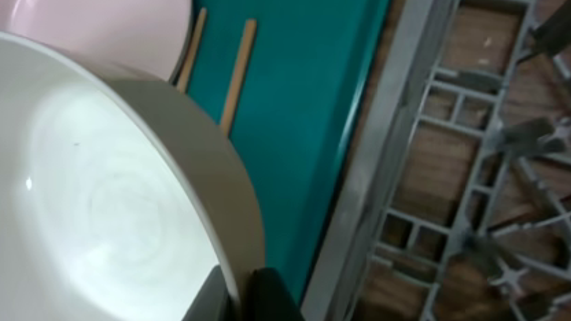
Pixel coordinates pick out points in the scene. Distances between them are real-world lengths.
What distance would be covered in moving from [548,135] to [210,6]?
0.694 ft

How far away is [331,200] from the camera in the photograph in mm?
256

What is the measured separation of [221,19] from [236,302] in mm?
241

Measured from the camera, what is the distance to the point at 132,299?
0.486 feet

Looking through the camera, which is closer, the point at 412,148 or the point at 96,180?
the point at 96,180

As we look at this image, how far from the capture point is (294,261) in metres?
0.27

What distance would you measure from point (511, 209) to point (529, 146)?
0.135 ft

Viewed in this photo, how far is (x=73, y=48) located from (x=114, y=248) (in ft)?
0.74

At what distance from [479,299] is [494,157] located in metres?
0.07

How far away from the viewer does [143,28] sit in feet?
0.98

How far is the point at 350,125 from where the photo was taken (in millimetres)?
252

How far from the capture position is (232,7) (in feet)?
0.94

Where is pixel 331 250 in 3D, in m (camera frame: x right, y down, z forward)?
(0.016, 0.033, 0.168)

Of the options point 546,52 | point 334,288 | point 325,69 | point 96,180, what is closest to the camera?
point 96,180

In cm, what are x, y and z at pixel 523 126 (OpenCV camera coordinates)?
(10.5, -1.5, 20.7)

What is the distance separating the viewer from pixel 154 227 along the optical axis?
142 mm

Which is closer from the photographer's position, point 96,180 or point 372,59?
point 96,180

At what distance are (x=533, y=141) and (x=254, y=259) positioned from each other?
15.6 cm

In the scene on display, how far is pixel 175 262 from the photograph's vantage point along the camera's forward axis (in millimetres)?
141

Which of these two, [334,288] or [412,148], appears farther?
[412,148]

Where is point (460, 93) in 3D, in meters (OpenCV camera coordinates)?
(0.089, -0.035, 0.237)

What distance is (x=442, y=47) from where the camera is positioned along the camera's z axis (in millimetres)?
242

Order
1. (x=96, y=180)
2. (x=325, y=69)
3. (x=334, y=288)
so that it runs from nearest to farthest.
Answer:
(x=96, y=180) → (x=334, y=288) → (x=325, y=69)
